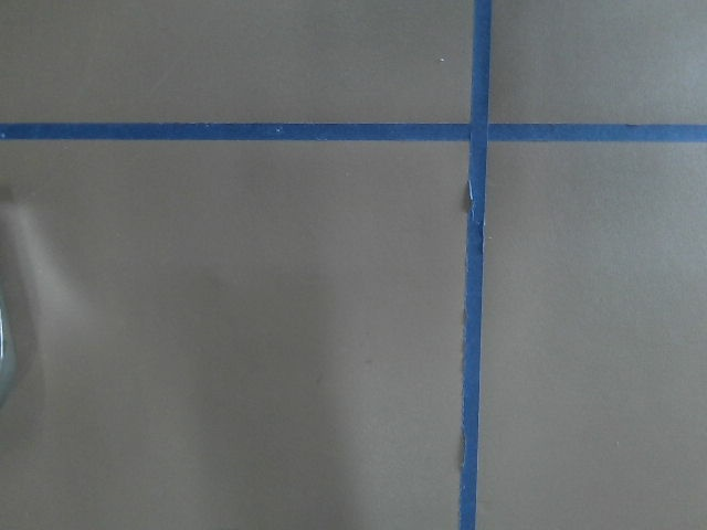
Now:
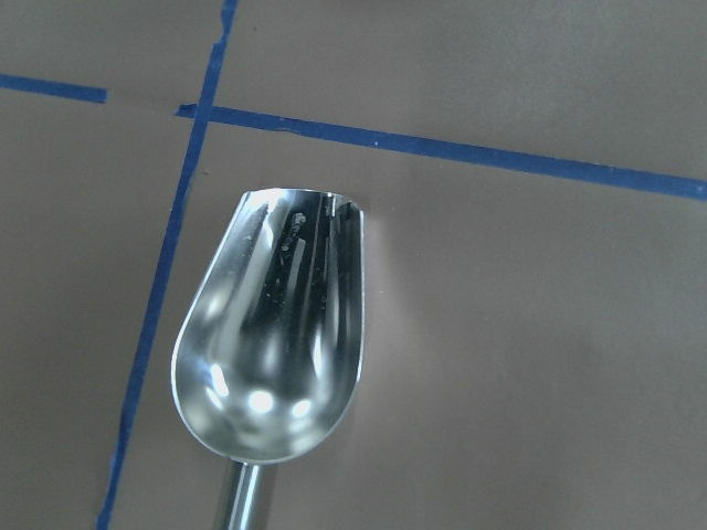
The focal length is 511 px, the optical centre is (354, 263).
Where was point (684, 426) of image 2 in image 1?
[299, 328]
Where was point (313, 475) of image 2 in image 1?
[21, 439]
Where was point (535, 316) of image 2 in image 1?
[171, 264]
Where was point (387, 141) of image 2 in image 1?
[13, 131]
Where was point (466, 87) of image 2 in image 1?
[72, 69]
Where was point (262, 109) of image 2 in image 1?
out of view
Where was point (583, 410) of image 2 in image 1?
[224, 332]
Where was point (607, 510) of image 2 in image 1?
[256, 406]
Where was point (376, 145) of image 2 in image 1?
[3, 137]
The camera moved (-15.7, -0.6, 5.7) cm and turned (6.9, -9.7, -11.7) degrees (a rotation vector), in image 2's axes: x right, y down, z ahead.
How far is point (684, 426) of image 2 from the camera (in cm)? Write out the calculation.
In image 1: (299, 328)
Lens distortion: small
With the camera's turn undone = (299, 328) rotated by (-6.9, 9.7, 11.7) degrees = (366, 387)
Parallax in x = 366 - 684 = -318 px
Pixels from centre = 366 - 354 = 12 px
Depth = (focal length * move right - pixels from centre * move ahead) / parallax = (511 * (-15.7) - 12 * 5.7) / (-318) = (-8022.7 - 68.4) / (-318) = -8091.1 / (-318) = 25.4 cm
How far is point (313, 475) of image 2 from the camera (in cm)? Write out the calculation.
In image 1: (21, 439)
Lens distortion: small
With the camera's turn undone = (21, 439) rotated by (-6.9, 9.7, 11.7) degrees = (90, 430)
Parallax in x = 90 - 313 = -223 px
Pixels from centre = 90 - 354 = -264 px
Depth = (focal length * move right - pixels from centre * move ahead) / parallax = (511 * (-15.7) - (-264) * 5.7) / (-223) = (-8022.7 - (-1504.8)) / (-223) = -6517.9 / (-223) = 29.2 cm
